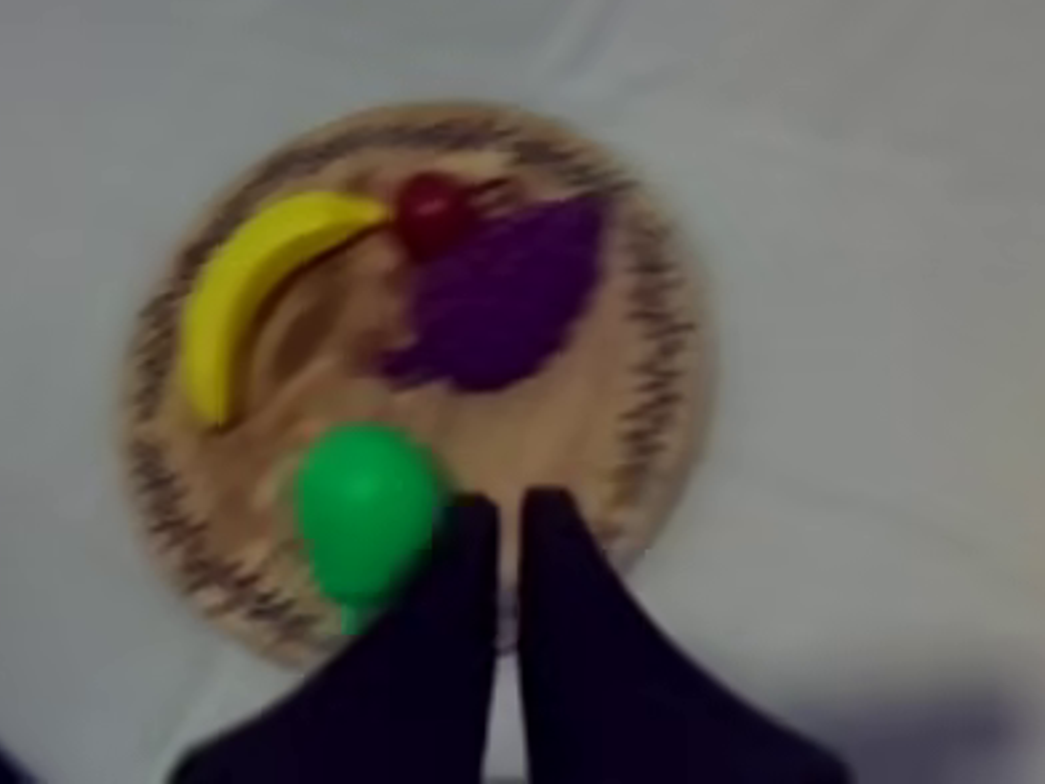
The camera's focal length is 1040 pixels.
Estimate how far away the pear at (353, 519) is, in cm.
44.6
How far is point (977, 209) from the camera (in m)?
0.473
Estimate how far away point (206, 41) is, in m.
0.633
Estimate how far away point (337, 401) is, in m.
0.493
